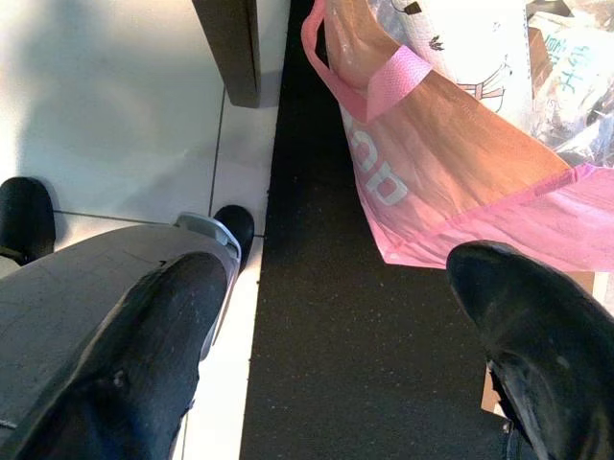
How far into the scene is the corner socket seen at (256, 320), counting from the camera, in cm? I don't see a corner socket.
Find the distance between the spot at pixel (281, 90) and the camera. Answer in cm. 60.2 cm.
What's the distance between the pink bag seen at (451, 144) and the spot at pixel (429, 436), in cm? 53.5 cm.
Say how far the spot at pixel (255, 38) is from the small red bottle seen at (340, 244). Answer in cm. I can't tell, because I don't see any small red bottle.
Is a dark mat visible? Yes.
